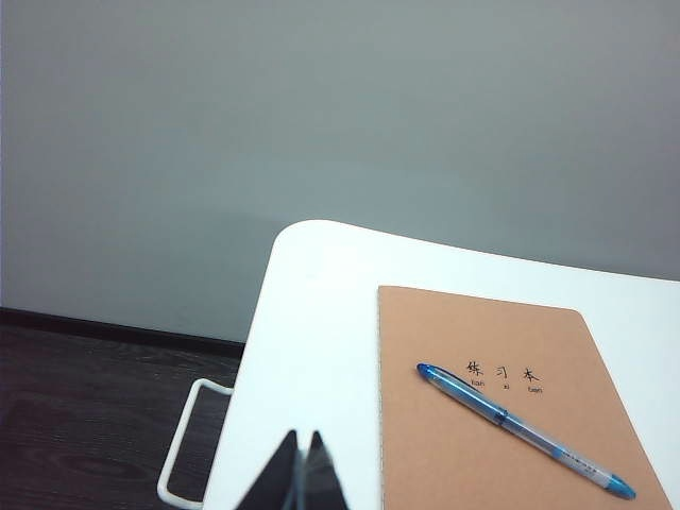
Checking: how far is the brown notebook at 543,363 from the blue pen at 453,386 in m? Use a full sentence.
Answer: The brown notebook at 543,363 and the blue pen at 453,386 sit about 0.088 m from each other.
